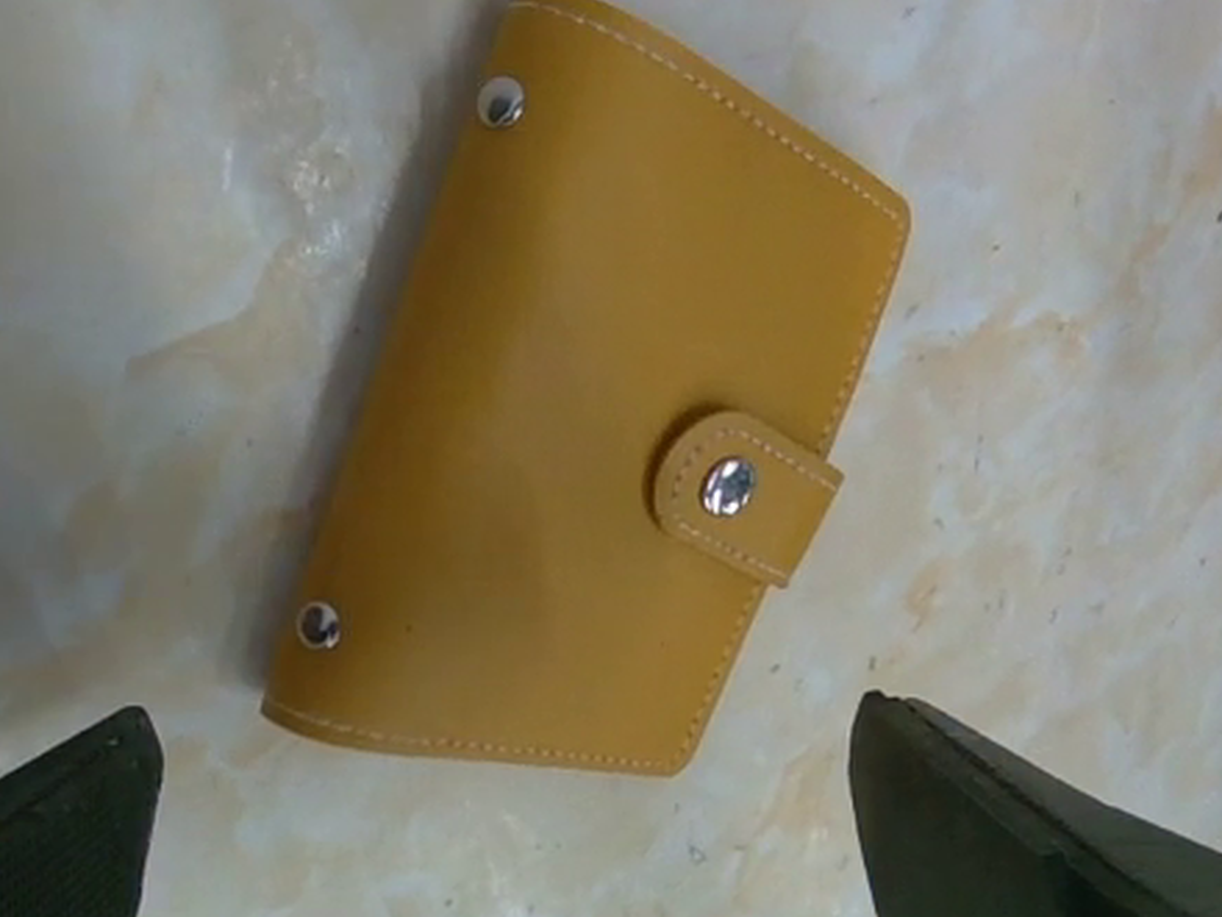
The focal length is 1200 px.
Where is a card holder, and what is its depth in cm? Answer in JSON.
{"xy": [587, 479], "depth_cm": 17.4}
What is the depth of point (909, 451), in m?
0.233
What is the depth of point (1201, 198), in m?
0.258
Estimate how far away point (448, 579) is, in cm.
16.7
